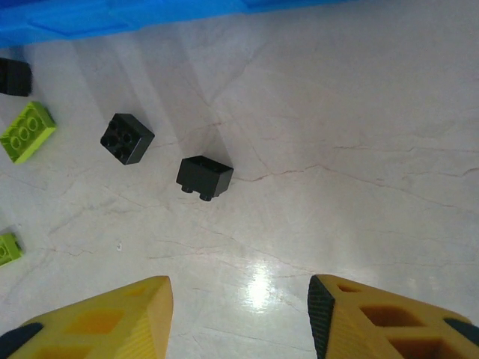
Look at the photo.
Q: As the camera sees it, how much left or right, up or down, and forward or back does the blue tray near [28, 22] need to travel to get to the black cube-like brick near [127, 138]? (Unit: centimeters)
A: 6.0 to the right, 8.0 down, 3.1 forward
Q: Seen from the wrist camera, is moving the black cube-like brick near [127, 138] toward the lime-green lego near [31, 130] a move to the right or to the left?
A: left
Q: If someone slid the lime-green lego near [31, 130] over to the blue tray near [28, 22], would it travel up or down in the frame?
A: up
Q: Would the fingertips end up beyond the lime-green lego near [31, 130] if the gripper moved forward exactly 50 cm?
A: Yes
